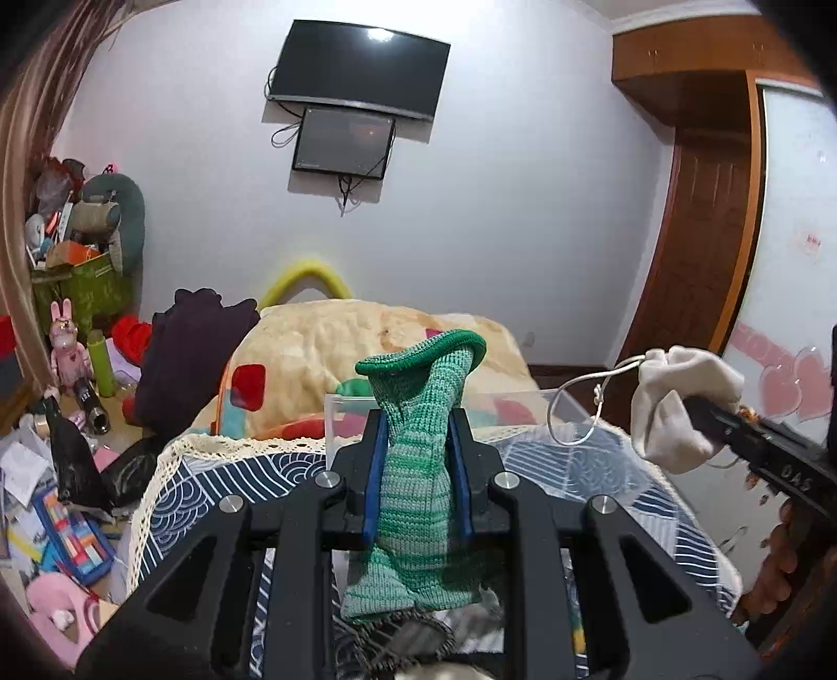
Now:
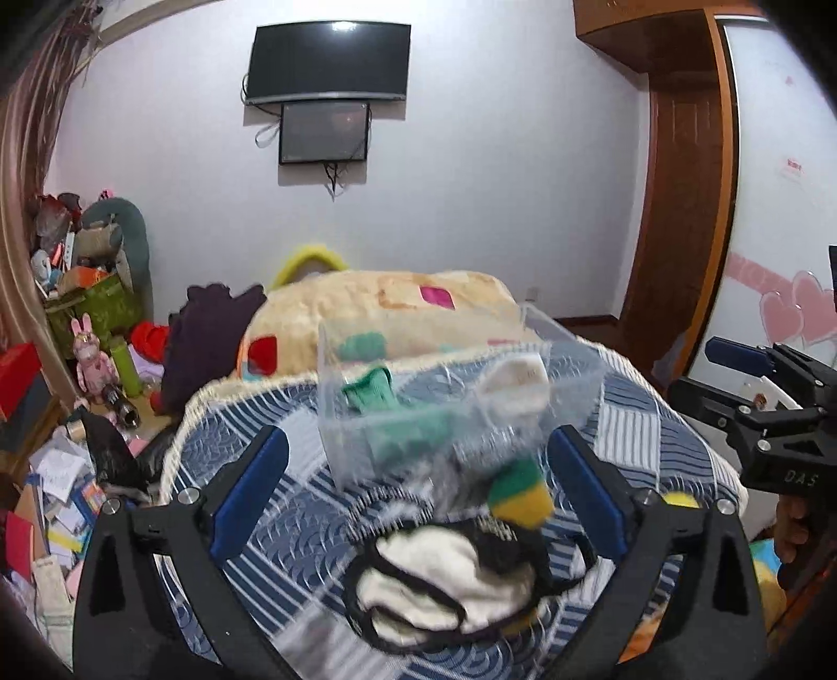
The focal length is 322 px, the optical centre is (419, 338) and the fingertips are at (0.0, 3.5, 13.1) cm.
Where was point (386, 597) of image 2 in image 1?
out of view
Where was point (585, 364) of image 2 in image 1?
[607, 457]
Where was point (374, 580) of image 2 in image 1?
out of view
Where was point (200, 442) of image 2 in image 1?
[172, 510]
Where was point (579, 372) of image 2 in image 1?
[601, 466]
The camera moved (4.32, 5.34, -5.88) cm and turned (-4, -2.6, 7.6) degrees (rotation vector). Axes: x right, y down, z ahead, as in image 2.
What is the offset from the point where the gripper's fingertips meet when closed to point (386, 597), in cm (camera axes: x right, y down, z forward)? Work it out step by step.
Same point in image 1: out of view, so can't triangulate
Depth by eye ≈ 14.1 cm
Right of the camera ≈ -1.9 cm
Down from the camera ≈ 15.0 cm
Offset = (right, down, depth) - fingertips = (-1.9, 15.0, 14.1) - (0.0, 3.5, 13.1) = (-1.9, 11.5, 1.0) cm
Between the fingers? no
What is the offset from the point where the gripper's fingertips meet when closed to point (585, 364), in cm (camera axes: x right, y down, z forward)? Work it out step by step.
Same point in image 1: (607, 457)
Lens distortion: too large to triangulate
Depth by eye ≈ 28.9 cm
Right of the camera ≈ 16.5 cm
Down from the camera ≈ 2.6 cm
Offset = (right, down, depth) - fingertips = (16.5, 2.6, 28.9) - (0.0, 3.5, 13.1) = (16.5, -0.9, 15.8) cm
Between the fingers? no
